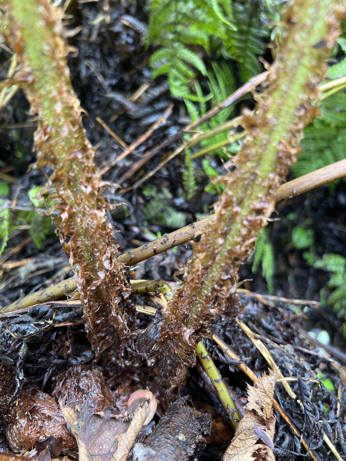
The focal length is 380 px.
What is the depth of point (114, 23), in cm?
31.5
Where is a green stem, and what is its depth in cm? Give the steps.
Position in the image: (217, 383)
Endpoints: (198, 343), (237, 426)
Span in pixels = √((237 − 198)² + (426 − 343)²) = 92 px
True span ≈ 5.0 cm
Distance from the camera = focal length × true span ÷ span in pixels = 380 × 5.0 ÷ 92 = 20.7 cm
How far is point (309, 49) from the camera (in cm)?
14.8
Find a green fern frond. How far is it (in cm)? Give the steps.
Position in the image: (265, 258)
Endpoints: (263, 229), (270, 292)
Span in pixels = √((270 − 263)² + (292 − 229)²) = 63 px
True span ≈ 5.5 cm
Distance from the camera = focal length × true span ÷ span in pixels = 380 × 5.5 ÷ 63 = 33.2 cm
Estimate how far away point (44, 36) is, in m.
0.156
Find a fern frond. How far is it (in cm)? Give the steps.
Position in the image: (189, 176)
Endpoints: (187, 148), (190, 198)
Span in pixels = √((190 − 187)² + (198 − 148)²) = 50 px
True span ≈ 4.1 cm
Distance from the camera = focal length × true span ÷ span in pixels = 380 × 4.1 ÷ 50 = 31.2 cm
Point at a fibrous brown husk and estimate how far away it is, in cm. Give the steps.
Position in the image: (36, 423)
Endpoints: (10, 409), (76, 444)
Span in pixels = √((76 − 10)² + (444 − 409)²) = 75 px
True span ≈ 3.9 cm
Distance from the camera = focal length × true span ÷ span in pixels = 380 × 3.9 ÷ 75 = 19.8 cm
